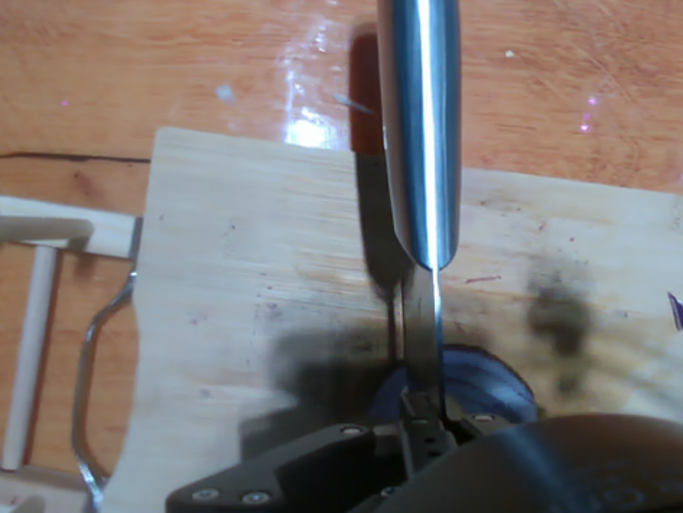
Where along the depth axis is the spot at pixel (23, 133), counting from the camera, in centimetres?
About 30.3 centimetres from the camera.
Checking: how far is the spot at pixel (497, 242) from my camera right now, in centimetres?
It's 29.5 centimetres away.
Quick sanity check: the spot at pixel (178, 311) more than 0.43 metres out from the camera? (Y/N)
N
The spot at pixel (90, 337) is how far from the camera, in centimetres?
About 30.1 centimetres from the camera.
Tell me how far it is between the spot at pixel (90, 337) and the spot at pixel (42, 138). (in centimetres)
Around 9.6 centimetres, point to point.
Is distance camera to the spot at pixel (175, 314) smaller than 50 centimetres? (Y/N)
Y
